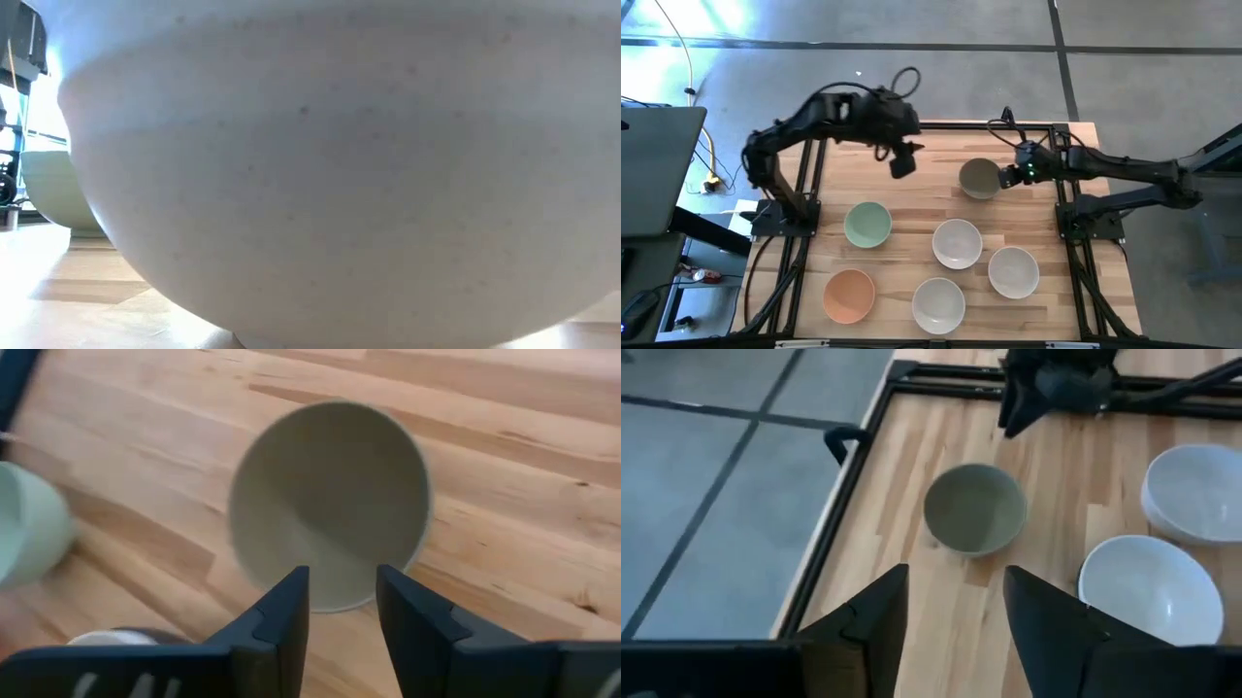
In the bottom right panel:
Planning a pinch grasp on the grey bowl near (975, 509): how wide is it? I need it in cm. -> about 14.9 centimeters
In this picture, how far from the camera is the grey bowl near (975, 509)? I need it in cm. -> about 51.5 centimeters
